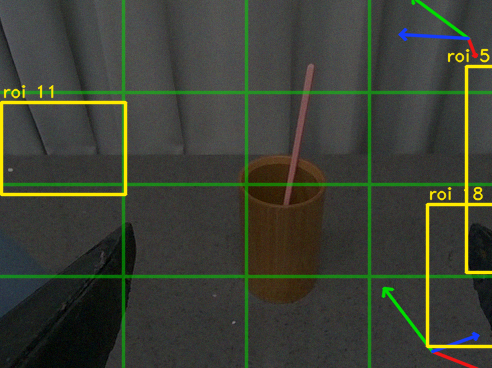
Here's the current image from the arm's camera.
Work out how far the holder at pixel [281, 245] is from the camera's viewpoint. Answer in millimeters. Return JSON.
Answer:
{"answer_mm": 367}
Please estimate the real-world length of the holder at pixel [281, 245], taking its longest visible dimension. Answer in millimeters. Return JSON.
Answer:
{"answer_mm": 149}
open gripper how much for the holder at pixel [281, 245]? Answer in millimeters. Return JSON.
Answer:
{"answer_mm": 76}
